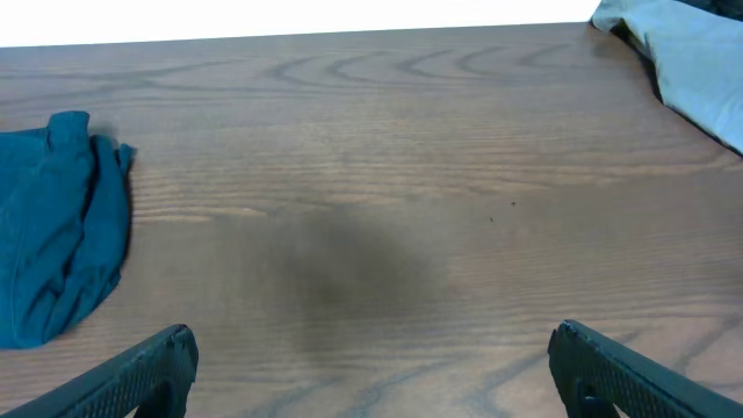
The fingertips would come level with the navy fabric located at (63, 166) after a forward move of 11.8 in.
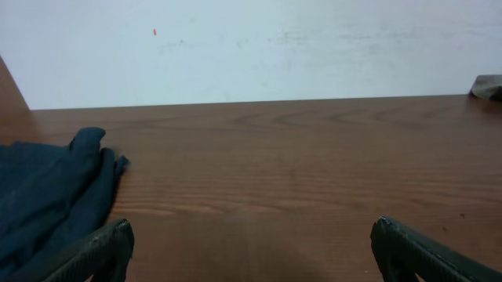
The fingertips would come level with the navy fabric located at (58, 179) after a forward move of 7.4 in.
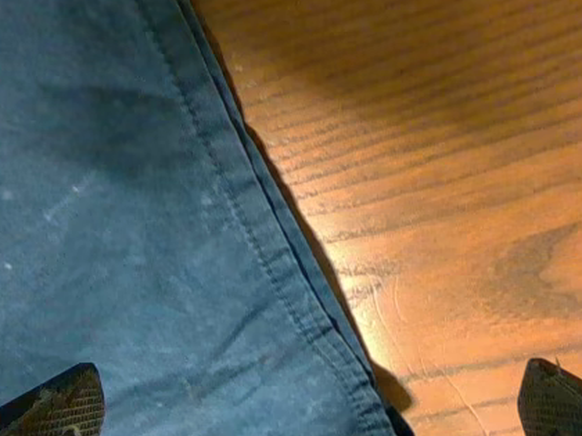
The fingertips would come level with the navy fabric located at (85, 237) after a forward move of 3.1 in.
